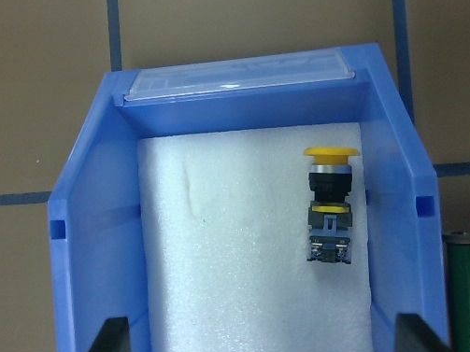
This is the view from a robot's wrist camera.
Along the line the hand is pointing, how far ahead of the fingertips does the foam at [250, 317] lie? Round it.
16 centimeters.

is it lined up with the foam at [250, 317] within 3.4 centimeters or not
No.

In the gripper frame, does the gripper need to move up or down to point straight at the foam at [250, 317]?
Down.

